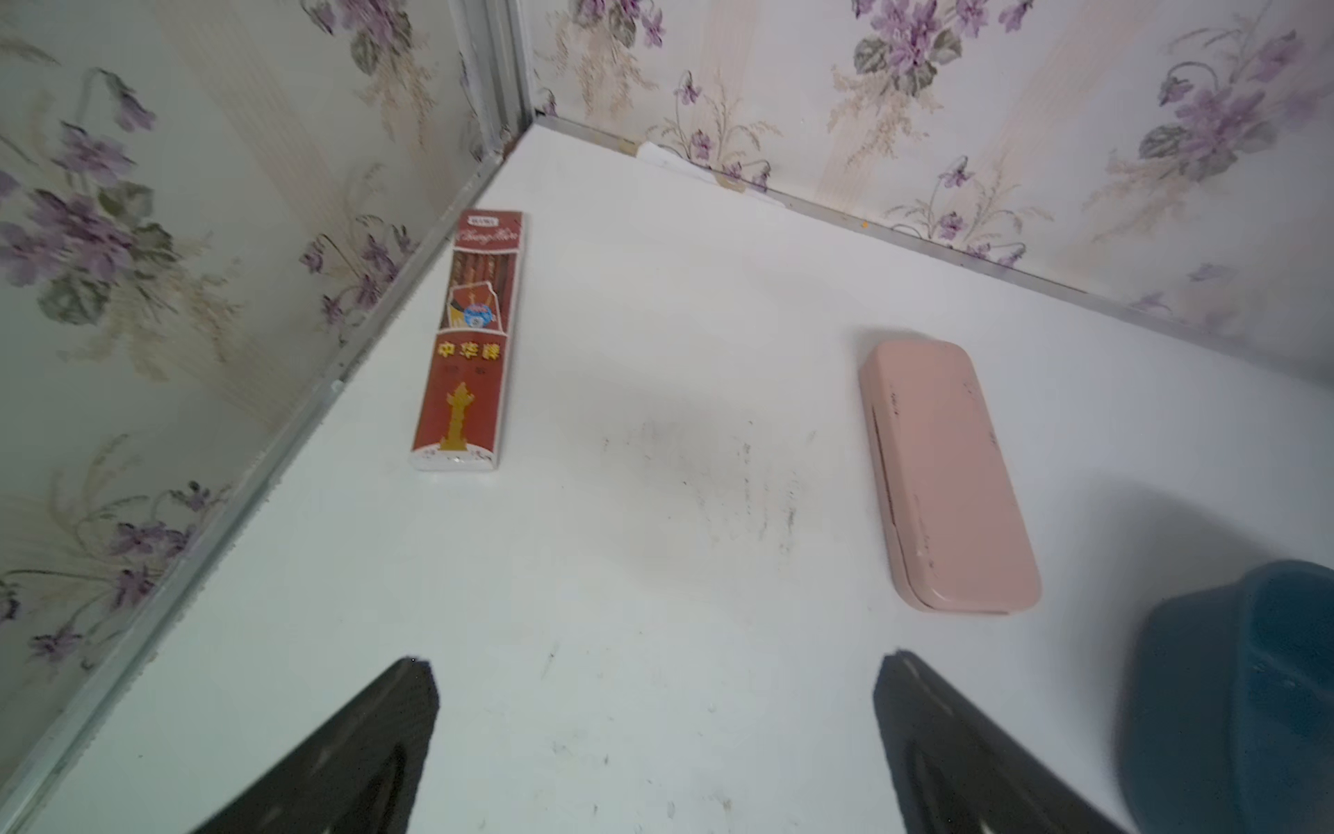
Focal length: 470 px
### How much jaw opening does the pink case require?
The width across the pink case works out to 0.078 meters.

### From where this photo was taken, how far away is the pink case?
The camera sees the pink case at a depth of 0.281 meters.

